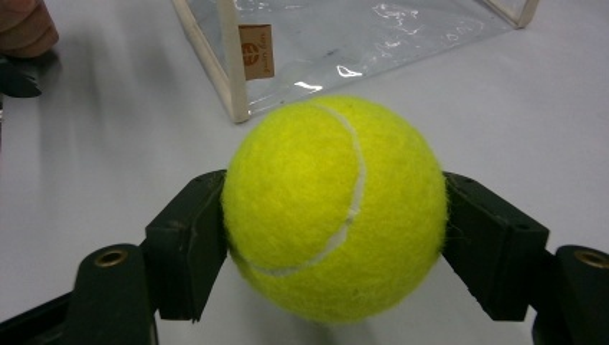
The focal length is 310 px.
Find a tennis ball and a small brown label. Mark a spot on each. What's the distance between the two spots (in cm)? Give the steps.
Tennis ball: at (335, 190), depth ≈ 6.3 cm
Small brown label: at (256, 39), depth ≈ 17.0 cm
Offset across the image ≈ 8.3 cm
Depth offset = 17.0 - 6.3 = 10.7 cm
Distance = √(offset across the image² + depth offset²) = √(8.3² + 10.7²) = 13.5 cm
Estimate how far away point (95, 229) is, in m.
0.164
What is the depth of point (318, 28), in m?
0.257
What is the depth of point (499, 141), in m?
0.193
